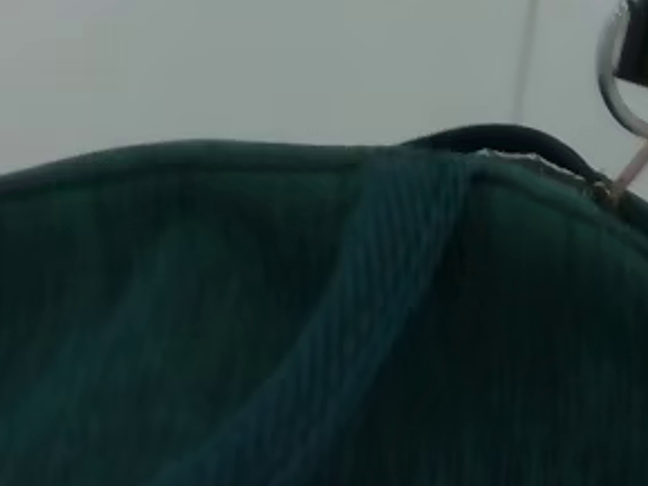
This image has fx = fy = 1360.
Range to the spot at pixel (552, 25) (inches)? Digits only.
27.7
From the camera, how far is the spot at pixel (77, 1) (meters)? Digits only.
0.498
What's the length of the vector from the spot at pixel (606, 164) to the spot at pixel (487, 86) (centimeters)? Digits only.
11.7
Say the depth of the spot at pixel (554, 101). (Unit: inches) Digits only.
28.1
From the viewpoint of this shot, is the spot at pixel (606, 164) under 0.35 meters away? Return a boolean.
False
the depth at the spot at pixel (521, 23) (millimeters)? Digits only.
685
